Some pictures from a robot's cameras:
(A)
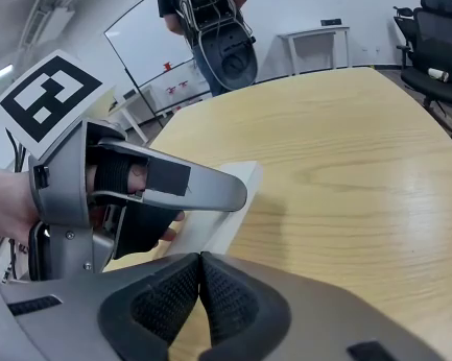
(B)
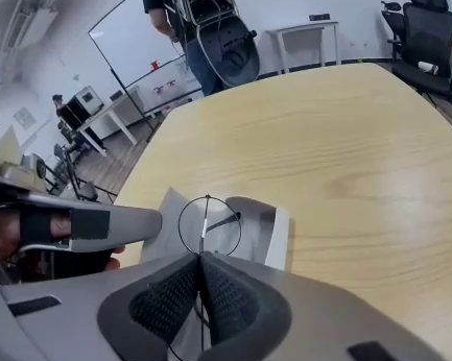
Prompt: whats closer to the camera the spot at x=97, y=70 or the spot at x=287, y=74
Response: The spot at x=287, y=74

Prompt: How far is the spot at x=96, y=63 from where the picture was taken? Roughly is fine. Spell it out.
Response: One hundred ninety-three centimetres

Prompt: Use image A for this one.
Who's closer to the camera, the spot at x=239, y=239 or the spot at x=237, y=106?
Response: The spot at x=239, y=239

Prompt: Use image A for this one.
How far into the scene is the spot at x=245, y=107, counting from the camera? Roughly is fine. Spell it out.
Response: Thirty-five centimetres

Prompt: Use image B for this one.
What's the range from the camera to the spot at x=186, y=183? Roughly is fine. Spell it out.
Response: Twenty-three centimetres

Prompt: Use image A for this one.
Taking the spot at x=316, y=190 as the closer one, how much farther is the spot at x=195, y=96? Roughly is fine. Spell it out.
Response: One hundred seventy-eight centimetres

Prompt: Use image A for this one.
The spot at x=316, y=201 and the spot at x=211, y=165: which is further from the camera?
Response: The spot at x=211, y=165

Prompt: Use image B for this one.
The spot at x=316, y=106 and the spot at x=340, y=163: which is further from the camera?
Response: The spot at x=316, y=106

